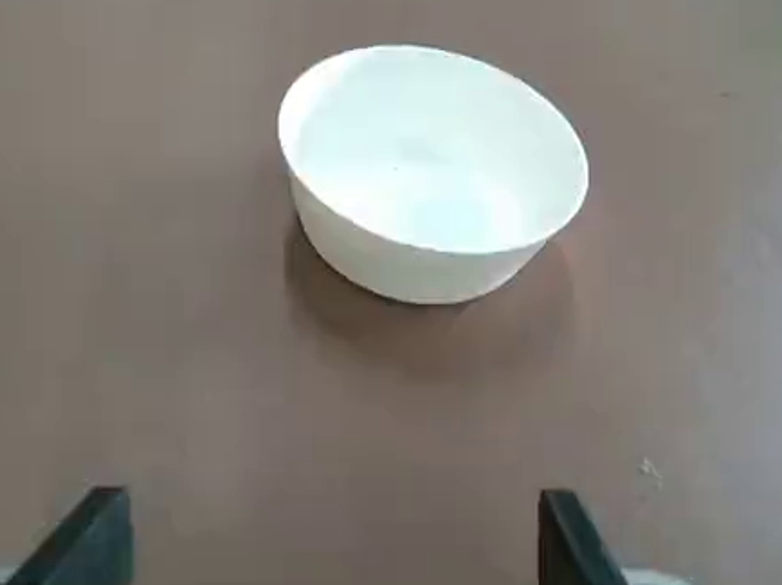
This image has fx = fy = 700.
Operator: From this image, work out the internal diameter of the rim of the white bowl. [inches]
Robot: 4 inches.
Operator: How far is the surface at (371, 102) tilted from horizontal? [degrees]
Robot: 61°.
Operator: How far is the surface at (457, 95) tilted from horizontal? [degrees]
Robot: 61°.
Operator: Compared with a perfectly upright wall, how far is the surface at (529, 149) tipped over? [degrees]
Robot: 22°.
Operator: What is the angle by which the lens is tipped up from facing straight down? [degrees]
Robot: 39°.
